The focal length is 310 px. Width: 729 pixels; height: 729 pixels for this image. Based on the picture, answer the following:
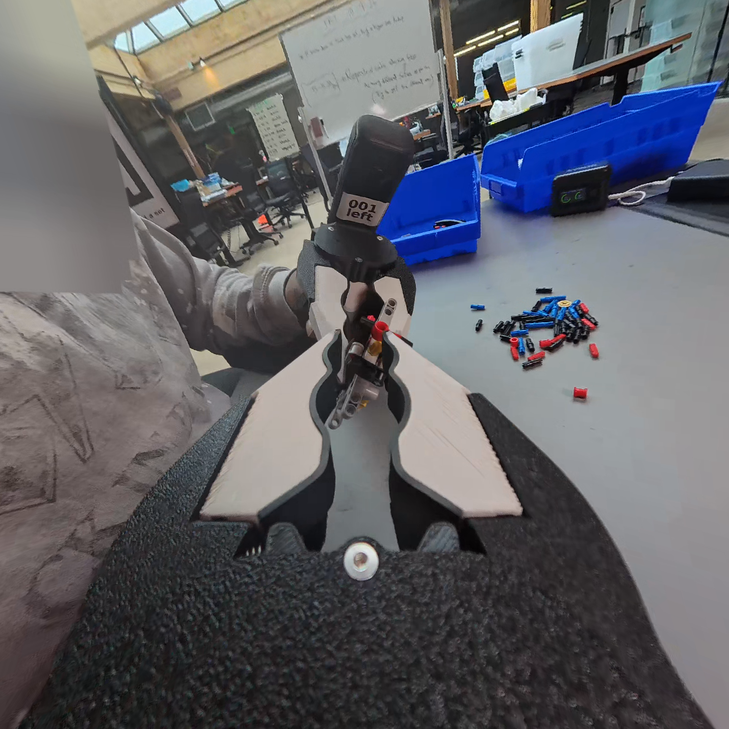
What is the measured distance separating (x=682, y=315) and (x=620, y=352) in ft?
0.23

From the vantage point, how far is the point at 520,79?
11.221ft

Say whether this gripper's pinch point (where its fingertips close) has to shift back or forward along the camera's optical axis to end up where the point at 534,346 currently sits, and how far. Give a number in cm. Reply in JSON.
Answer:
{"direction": "forward", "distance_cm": 13.3}

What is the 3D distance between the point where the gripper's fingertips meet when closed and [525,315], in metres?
0.24

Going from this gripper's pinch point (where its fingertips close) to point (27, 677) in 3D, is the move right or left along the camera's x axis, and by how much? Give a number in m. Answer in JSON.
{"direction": "left", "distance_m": 0.171}

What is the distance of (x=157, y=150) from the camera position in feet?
16.10

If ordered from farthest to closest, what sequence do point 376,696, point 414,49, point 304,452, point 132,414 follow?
point 414,49 → point 132,414 → point 304,452 → point 376,696

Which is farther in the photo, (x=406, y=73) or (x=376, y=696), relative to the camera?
(x=406, y=73)

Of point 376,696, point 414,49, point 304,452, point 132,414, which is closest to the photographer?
point 376,696

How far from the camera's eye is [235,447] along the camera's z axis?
7.7 cm

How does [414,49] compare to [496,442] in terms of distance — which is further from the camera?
[414,49]

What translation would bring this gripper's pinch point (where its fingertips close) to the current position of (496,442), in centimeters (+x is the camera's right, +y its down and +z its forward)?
(3.4, 3.5, -7.3)

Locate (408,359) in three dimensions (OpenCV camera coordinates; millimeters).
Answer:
(16, -2, 113)

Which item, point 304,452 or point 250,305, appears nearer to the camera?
point 304,452

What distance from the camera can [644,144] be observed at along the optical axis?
0.50 m

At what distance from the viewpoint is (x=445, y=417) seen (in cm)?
8.7

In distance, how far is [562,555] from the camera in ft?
0.18

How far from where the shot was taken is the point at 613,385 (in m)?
0.23

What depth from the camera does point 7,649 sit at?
0.14 m

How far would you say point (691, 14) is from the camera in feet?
11.60

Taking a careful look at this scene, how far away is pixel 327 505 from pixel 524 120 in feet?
9.11

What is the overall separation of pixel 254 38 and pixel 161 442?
7153mm

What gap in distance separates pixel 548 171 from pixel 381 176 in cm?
45.8

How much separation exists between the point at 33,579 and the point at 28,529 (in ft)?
0.08

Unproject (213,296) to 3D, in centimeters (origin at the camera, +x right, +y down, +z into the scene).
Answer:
(-19.9, -9.0, 40.4)

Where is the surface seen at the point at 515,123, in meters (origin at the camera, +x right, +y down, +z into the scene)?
(1.016, -1.619, 2.059)

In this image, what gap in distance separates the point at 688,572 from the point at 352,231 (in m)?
0.30
